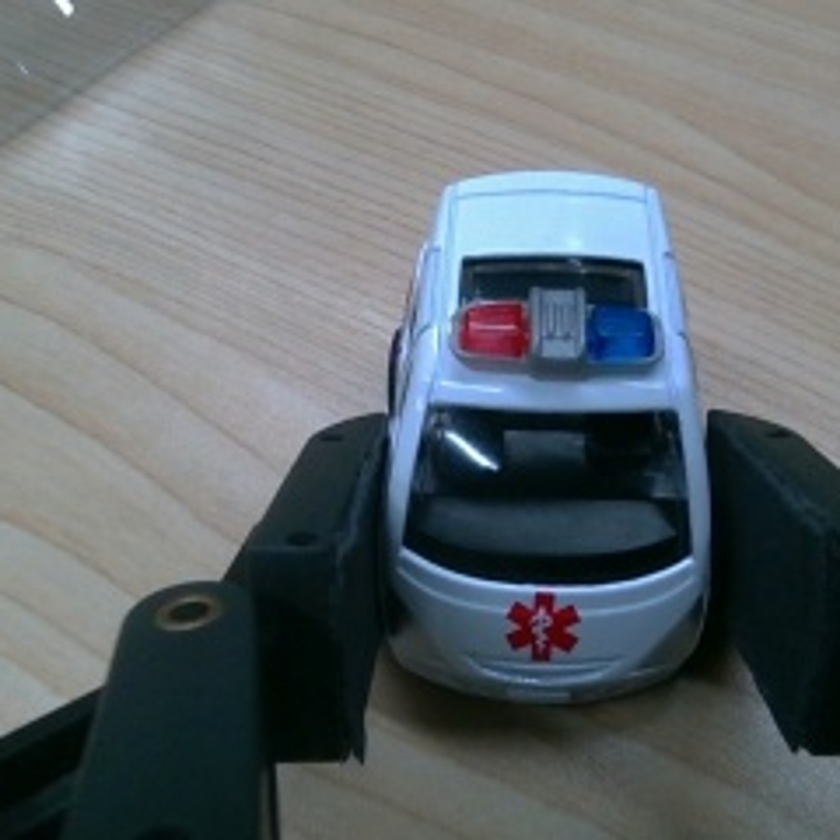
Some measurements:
How wide is the toy car seen at x=547, y=484, for grasping purposes? (Unit: m) 0.033 meters.
Give an estimate of the overall length of the toy car seen at x=547, y=484. (Unit: m) 0.061 meters.
What's the depth to the toy car seen at x=547, y=484? (Unit: m) 0.079 meters.
